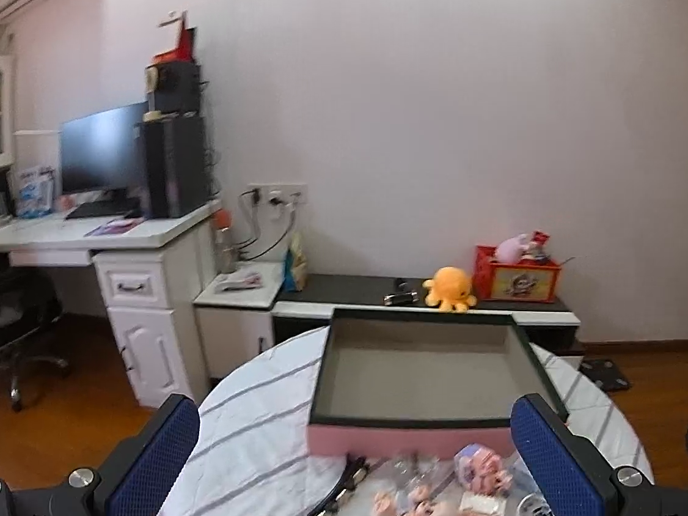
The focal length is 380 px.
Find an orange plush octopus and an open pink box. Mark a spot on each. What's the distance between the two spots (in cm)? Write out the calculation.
Orange plush octopus: pixel (450, 288), depth ≈ 134.2 cm
Open pink box: pixel (410, 436), depth ≈ 35.9 cm
Difference across the image ≈ 33.3 cm
Depth difference = 134.2 − 35.9 = 98.3 cm
Straight-line distance = √(difference across the image² + depth difference²) = √(33.3² + 98.3²) = 103.8 cm
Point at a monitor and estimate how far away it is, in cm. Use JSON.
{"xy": [100, 148], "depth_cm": 130.2}
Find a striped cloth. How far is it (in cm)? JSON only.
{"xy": [251, 424], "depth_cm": 40.8}
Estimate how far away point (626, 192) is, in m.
1.42
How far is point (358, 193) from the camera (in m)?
1.51
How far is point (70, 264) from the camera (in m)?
1.09
